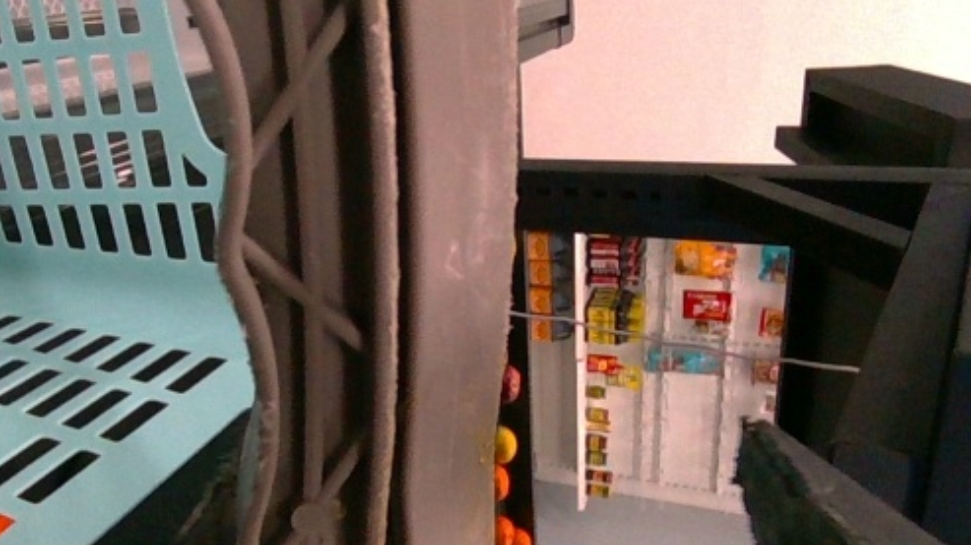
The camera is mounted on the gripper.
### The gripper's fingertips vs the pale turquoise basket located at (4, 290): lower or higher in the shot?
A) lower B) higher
A) lower

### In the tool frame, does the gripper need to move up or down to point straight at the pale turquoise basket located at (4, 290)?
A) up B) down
B) down

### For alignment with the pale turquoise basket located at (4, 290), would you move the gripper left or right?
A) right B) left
B) left

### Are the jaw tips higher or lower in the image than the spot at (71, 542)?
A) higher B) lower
A) higher

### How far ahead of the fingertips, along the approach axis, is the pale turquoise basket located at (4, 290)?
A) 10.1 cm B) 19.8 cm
B) 19.8 cm

